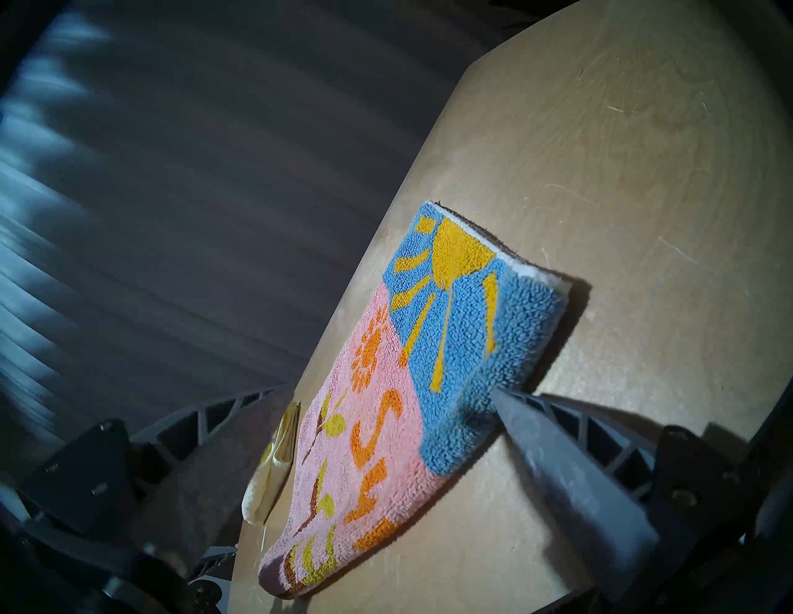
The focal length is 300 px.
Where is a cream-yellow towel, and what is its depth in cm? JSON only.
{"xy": [271, 474], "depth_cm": 45.8}
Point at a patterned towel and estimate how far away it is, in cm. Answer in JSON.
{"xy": [458, 320], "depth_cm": 17.4}
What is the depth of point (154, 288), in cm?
112.4
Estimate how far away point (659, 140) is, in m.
0.109
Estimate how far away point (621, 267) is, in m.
0.112
